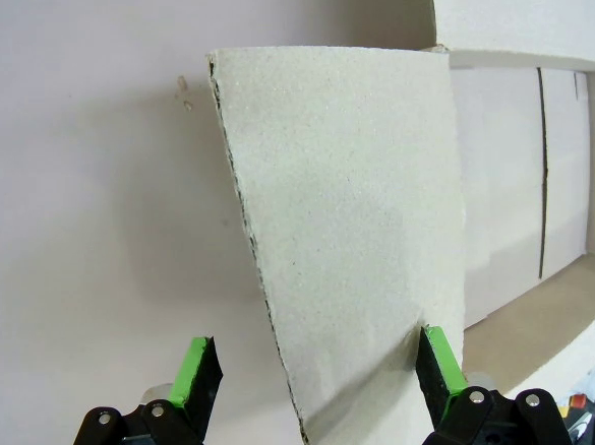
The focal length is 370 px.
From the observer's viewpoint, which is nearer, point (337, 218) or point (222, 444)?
point (337, 218)

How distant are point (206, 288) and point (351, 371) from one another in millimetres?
142

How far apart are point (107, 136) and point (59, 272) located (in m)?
0.10

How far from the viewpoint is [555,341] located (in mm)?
274

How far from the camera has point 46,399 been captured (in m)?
0.22

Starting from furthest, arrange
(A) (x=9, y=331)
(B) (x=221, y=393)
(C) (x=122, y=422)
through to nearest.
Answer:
(B) (x=221, y=393), (A) (x=9, y=331), (C) (x=122, y=422)

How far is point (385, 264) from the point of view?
0.13 m

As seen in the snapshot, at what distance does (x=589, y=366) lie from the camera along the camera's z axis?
326 millimetres

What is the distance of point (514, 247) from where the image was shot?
0.34 m

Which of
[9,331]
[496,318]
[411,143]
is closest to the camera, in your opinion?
[411,143]

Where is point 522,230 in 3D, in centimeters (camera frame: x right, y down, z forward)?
(23.3, 0.7, 33.5)

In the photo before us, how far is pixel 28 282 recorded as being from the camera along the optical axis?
20.1 centimetres

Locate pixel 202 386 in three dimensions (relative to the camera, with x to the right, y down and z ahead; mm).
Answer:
(-32, 56, 115)

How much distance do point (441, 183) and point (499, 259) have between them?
0.25m

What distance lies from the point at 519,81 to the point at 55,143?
38.4 cm

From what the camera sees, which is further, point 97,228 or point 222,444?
point 222,444

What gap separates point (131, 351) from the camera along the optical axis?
0.24 meters

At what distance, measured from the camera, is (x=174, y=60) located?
0.665ft

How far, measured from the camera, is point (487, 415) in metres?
0.08

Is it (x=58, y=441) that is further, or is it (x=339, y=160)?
(x=58, y=441)

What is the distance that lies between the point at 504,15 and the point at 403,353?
7.03 inches

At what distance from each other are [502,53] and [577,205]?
1.040 feet

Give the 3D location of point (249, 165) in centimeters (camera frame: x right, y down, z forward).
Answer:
(-1.3, -1.6, 10.0)
